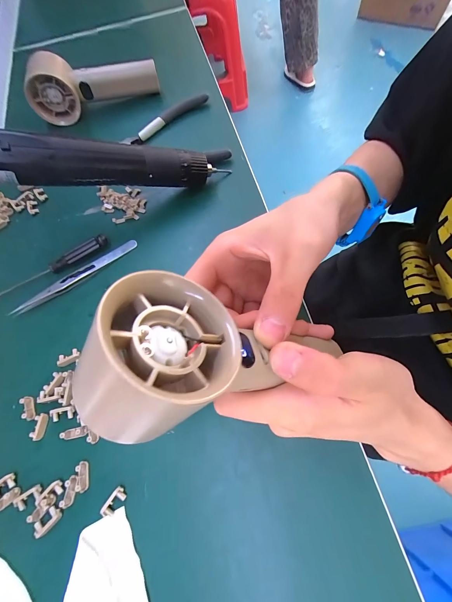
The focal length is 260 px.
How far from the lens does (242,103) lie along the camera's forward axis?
4.647ft

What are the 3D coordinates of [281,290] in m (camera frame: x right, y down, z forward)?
(0.030, -0.006, 0.141)

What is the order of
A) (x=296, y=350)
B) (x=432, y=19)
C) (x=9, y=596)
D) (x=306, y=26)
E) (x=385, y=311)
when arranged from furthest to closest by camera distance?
(x=432, y=19) → (x=306, y=26) → (x=385, y=311) → (x=9, y=596) → (x=296, y=350)

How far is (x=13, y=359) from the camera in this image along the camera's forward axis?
0.225m

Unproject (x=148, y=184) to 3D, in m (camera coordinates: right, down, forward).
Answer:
(-0.077, -0.116, 0.255)

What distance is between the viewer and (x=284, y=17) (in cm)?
120.7

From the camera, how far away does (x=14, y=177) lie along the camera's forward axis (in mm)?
202

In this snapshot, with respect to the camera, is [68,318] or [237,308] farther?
[68,318]

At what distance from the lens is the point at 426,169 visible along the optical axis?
0.242m

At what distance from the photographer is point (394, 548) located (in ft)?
0.620

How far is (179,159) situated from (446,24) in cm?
26.0

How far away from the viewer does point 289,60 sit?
51.04 inches

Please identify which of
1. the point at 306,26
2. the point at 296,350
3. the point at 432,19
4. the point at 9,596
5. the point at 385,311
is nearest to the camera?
the point at 296,350

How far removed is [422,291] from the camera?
0.296 m

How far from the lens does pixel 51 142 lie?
20.6 centimetres

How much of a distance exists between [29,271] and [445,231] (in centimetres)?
38.7

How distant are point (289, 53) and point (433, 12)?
91.4 cm

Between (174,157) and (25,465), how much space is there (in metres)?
0.290

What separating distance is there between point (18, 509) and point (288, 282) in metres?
0.248

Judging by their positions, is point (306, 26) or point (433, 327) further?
point (306, 26)

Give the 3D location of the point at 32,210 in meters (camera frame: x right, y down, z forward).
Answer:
(-0.215, -0.101, 0.287)

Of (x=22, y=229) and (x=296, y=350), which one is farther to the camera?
(x=22, y=229)

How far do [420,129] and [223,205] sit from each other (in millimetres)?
201
